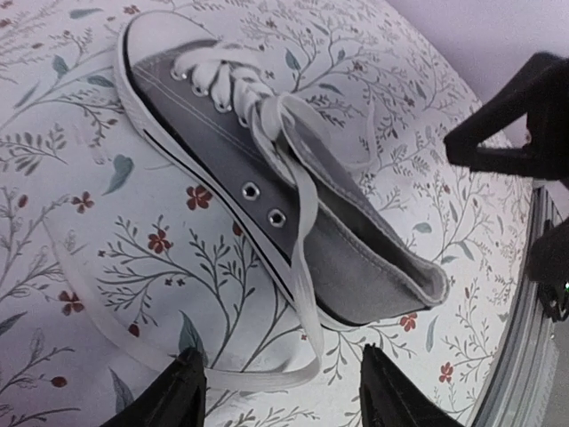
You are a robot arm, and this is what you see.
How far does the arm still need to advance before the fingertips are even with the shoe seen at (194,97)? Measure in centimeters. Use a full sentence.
The fingertips would draw level with the shoe seen at (194,97) after a forward move of 9.5 cm.
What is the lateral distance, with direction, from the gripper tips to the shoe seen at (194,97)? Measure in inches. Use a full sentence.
The lateral shift required before the jaws line up with the shoe seen at (194,97) is 1.8 in left.
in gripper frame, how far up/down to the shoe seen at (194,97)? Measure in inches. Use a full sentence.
The TCP, moving up or down in the gripper's own frame to center on the shoe seen at (194,97), needs to go 3.0 in up.
